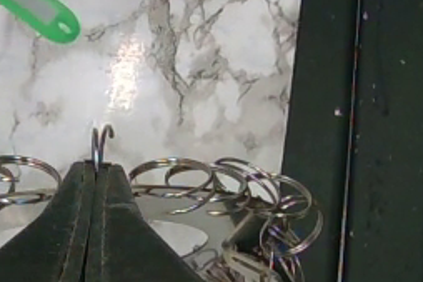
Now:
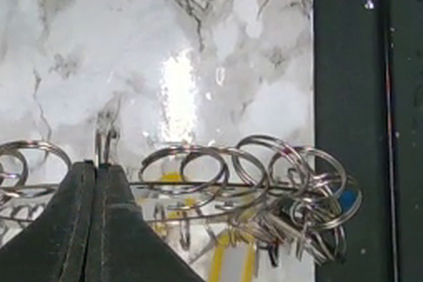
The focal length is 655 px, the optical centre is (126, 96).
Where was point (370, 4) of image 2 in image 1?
[338, 111]
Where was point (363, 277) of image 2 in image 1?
out of view
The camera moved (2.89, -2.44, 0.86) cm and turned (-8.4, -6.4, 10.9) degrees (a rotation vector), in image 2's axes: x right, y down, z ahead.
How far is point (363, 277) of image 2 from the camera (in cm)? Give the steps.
Match in image 1: out of view, so can't triangulate
Depth by eye ≈ 31.9 cm
